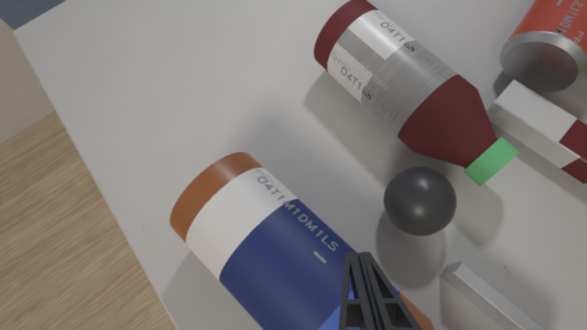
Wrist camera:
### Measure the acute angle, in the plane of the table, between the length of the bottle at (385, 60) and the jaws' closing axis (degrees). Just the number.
52

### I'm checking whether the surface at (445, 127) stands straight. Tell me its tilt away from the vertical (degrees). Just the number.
46

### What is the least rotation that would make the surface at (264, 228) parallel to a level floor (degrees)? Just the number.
10

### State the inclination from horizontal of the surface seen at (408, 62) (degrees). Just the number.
4

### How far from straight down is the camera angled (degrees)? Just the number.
21

